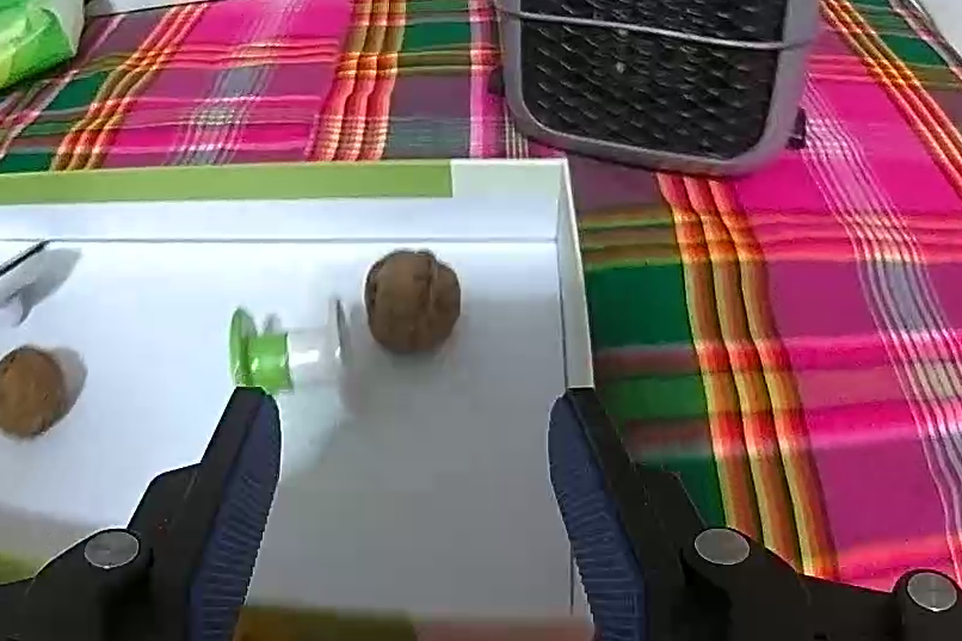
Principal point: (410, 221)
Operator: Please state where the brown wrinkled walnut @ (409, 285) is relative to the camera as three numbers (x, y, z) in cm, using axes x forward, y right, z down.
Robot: 21.0, 0.1, 1.8
